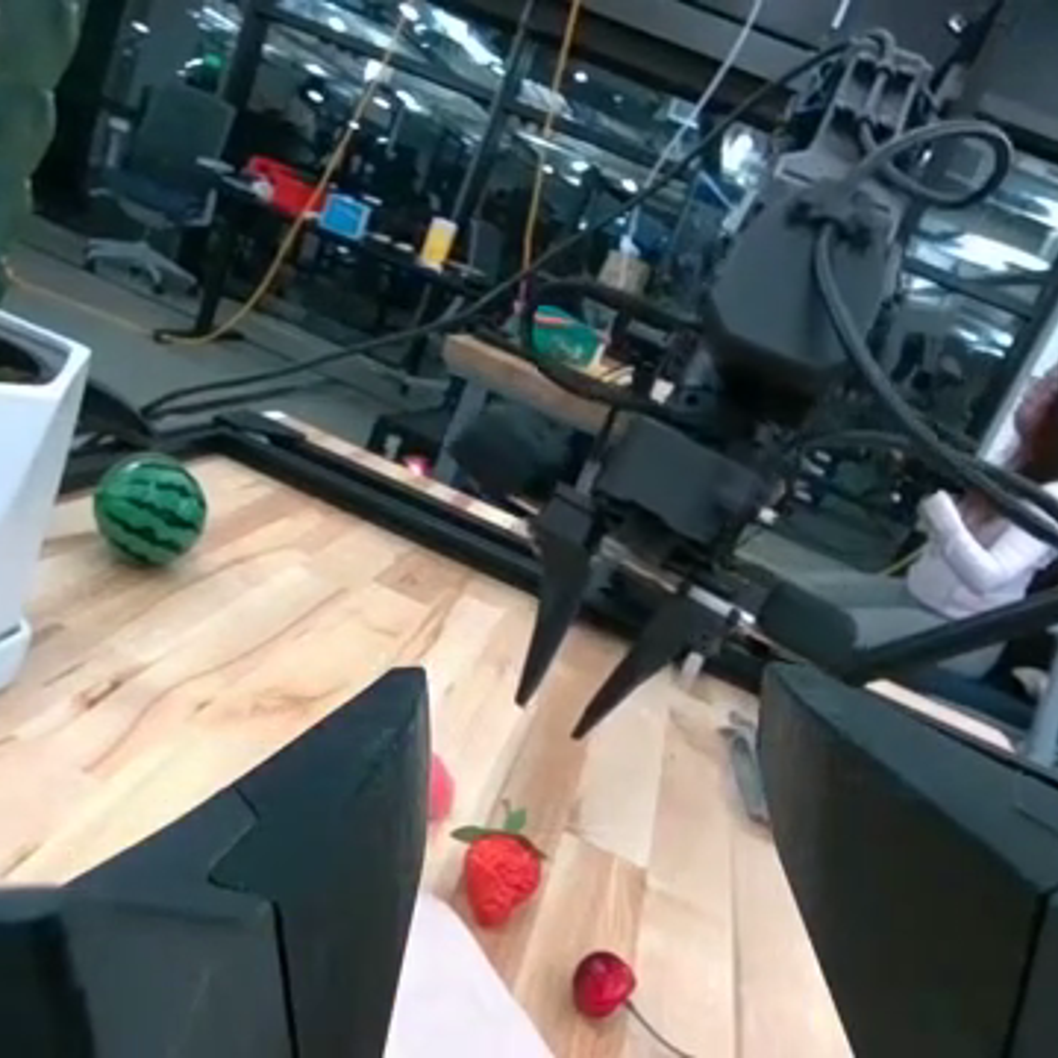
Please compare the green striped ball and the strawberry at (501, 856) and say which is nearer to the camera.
The strawberry is closer.
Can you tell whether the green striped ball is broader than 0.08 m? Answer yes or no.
No.
